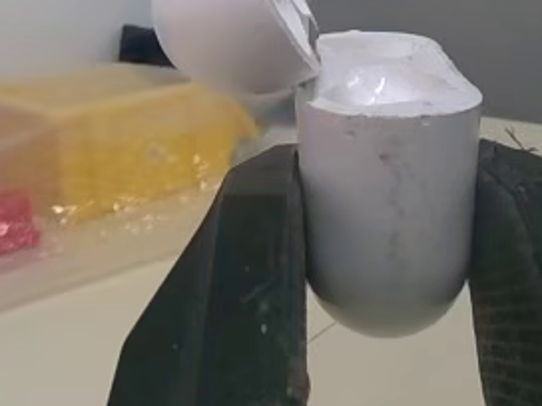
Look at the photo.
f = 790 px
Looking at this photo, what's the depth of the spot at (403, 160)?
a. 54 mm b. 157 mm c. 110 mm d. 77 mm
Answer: d
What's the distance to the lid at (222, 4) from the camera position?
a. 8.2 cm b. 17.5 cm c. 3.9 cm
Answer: a
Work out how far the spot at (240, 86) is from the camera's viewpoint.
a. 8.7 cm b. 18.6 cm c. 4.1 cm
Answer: a
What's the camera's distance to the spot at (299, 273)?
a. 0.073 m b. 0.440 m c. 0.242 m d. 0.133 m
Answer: a
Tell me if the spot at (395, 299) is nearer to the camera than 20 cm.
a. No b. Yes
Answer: b
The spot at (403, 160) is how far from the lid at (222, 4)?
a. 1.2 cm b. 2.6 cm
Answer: b
